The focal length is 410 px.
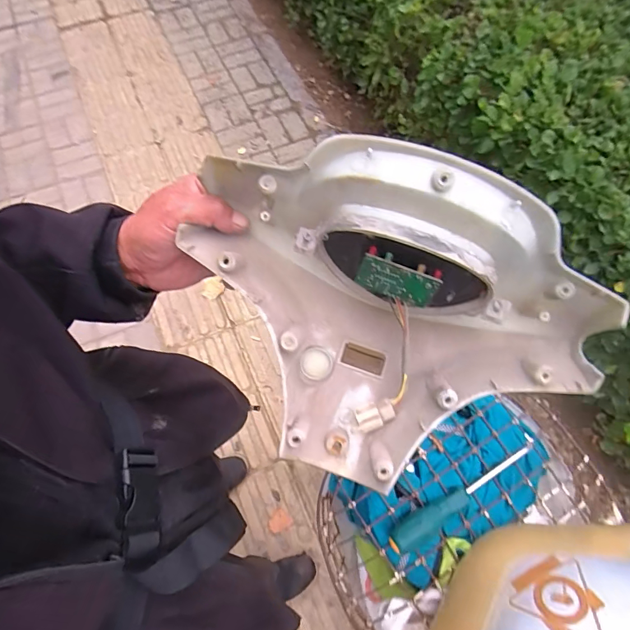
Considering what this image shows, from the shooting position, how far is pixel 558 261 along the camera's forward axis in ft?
0.940

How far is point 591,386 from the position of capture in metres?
0.315

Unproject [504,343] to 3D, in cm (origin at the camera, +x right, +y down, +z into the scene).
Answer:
(16.5, 2.5, 34.9)

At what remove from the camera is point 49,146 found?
202.7cm

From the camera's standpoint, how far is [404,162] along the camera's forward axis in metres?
0.284

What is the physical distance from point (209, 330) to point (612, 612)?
138.5 centimetres

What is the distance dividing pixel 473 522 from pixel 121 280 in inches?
17.32

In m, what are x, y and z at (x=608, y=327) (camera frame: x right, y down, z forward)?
(0.232, 0.010, 0.315)

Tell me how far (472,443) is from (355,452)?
0.205 meters

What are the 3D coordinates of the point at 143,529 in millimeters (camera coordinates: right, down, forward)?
(-133, 167, 313)

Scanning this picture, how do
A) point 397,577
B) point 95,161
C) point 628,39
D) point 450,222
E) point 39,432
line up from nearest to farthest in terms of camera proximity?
point 39,432
point 450,222
point 397,577
point 628,39
point 95,161

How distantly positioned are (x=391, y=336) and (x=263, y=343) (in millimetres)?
1151

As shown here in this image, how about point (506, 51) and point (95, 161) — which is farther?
point (95, 161)

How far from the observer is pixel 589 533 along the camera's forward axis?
38.6 cm

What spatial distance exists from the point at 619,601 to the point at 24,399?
460 mm

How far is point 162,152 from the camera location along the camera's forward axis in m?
2.017

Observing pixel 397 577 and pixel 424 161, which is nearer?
pixel 424 161

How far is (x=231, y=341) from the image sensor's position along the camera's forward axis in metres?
1.511

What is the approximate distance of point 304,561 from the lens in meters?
1.127

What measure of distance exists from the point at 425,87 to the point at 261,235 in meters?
1.300

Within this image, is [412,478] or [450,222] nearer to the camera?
[450,222]

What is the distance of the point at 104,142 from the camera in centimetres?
207.3

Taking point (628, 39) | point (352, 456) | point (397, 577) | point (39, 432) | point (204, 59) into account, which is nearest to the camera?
point (39, 432)
